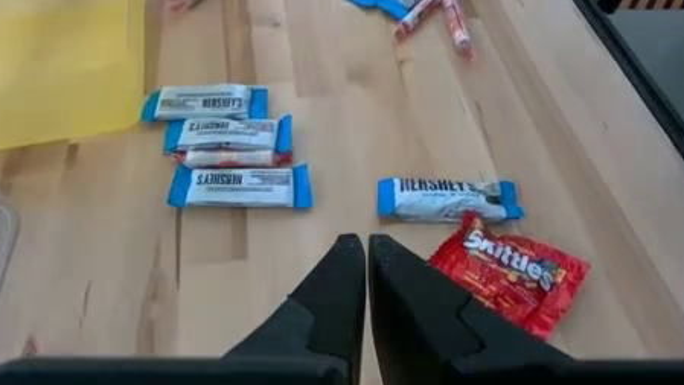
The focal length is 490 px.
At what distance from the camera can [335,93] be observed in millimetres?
393

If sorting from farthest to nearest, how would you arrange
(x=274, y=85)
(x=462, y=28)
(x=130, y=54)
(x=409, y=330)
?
(x=462, y=28) > (x=274, y=85) > (x=130, y=54) > (x=409, y=330)

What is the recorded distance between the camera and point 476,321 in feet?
0.225

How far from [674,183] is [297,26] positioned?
320 mm

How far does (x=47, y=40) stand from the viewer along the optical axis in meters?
0.421

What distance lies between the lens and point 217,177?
0.334m

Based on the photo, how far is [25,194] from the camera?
0.333 metres

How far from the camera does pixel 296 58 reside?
41.5cm

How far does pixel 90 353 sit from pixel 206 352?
66 millimetres

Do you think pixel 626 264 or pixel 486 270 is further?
pixel 626 264

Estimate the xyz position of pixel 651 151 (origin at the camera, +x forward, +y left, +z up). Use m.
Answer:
(0.369, -0.227, 0.031)

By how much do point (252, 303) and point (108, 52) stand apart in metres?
0.267

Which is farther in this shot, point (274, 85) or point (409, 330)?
point (274, 85)

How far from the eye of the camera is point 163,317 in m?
0.291

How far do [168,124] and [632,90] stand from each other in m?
0.371

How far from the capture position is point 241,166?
34.5cm

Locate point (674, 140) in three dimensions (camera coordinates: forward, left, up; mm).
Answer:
(374, -247, 39)
